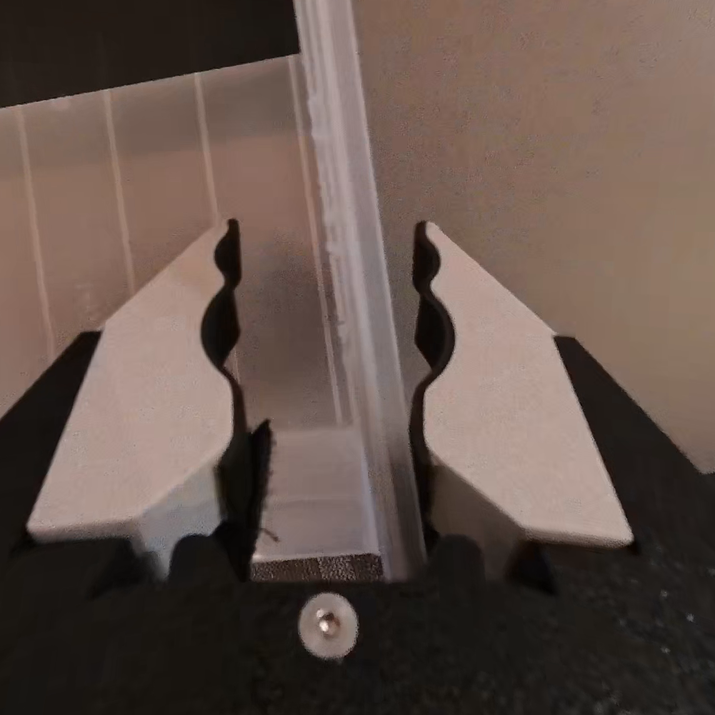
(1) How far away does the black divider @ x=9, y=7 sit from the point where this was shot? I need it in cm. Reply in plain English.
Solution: Roughly 11.1 cm from the viewpoint.
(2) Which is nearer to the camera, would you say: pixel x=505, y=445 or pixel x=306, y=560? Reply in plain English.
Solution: Pixel x=505, y=445 is in front.
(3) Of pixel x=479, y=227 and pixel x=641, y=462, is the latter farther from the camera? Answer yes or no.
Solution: no
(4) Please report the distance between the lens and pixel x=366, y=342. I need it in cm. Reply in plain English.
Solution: I'd say 9.0 cm.
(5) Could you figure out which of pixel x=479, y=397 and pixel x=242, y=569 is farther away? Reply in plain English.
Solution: Probably pixel x=242, y=569.
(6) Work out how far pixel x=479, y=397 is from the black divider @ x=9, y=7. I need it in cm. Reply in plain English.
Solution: About 14.7 cm apart.
